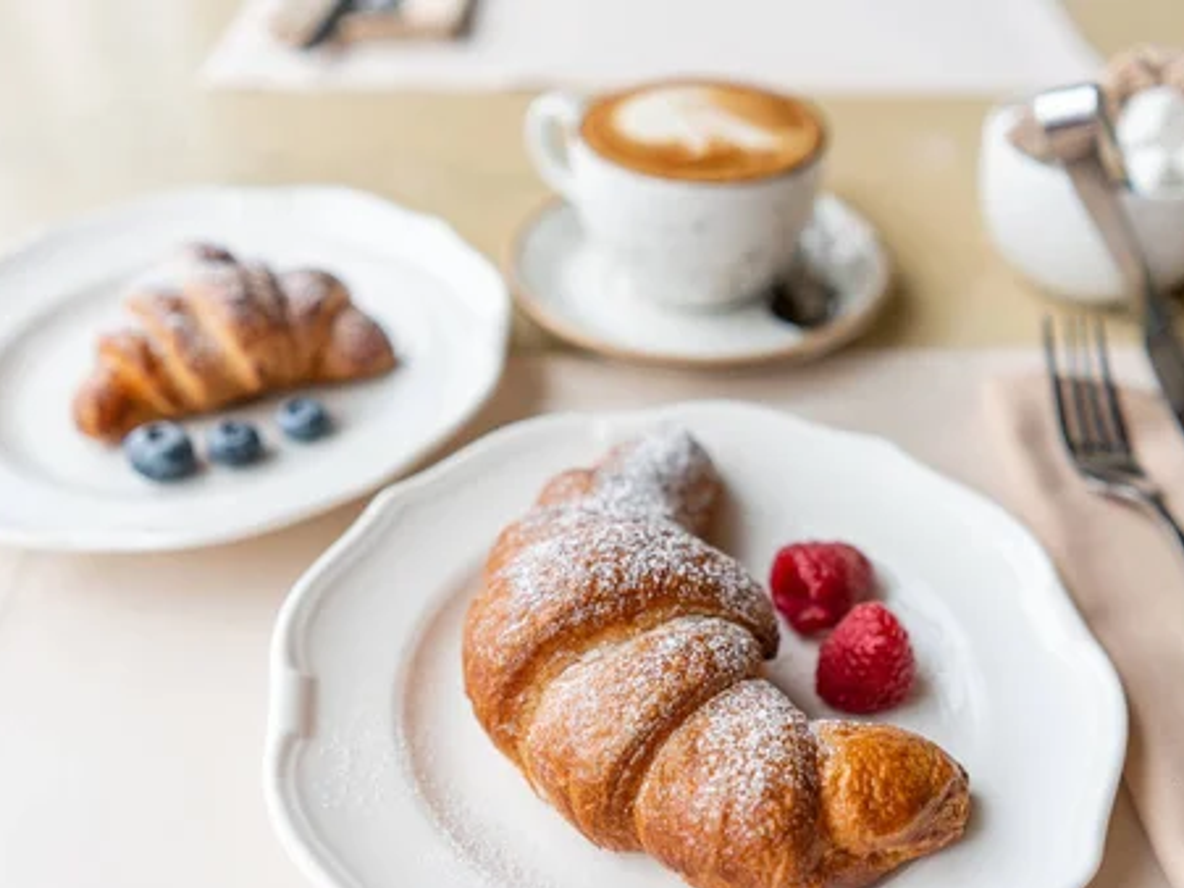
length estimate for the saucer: 142 millimeters
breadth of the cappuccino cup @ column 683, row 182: 84 millimeters
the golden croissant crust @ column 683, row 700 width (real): 79 millimeters
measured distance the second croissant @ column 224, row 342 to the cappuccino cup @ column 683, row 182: 171 millimeters
